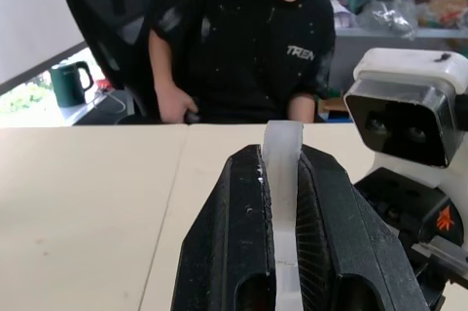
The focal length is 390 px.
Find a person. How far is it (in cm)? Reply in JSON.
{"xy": [267, 19], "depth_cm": 91.7}
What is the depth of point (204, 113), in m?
0.998
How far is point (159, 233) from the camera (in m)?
0.435
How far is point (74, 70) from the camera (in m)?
1.454
